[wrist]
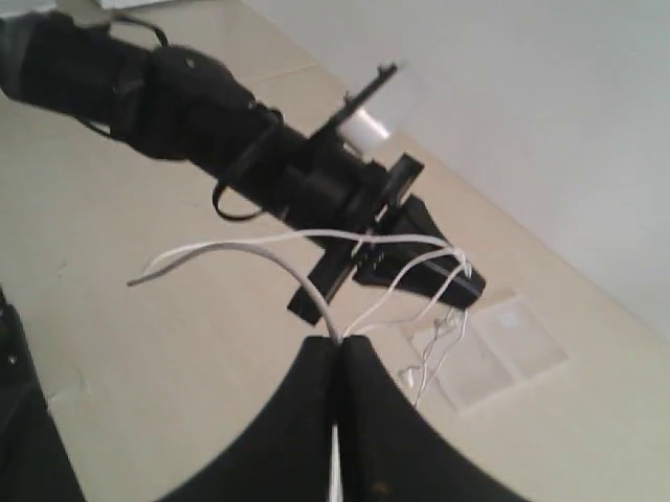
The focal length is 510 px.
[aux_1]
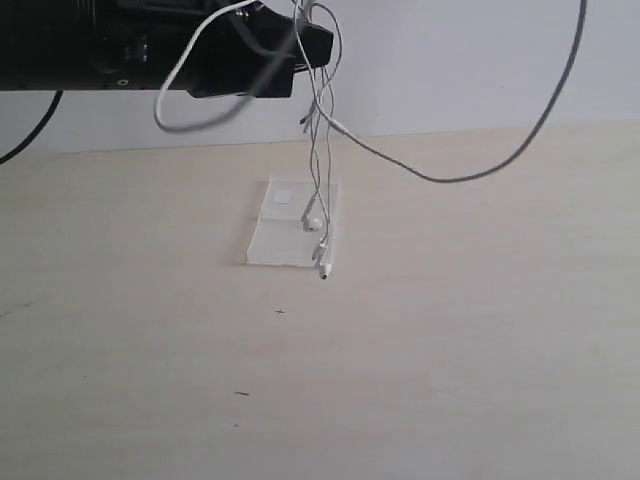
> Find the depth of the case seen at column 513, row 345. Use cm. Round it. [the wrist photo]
69 cm or so.
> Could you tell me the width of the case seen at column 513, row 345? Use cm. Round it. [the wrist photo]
I'd estimate 10 cm.
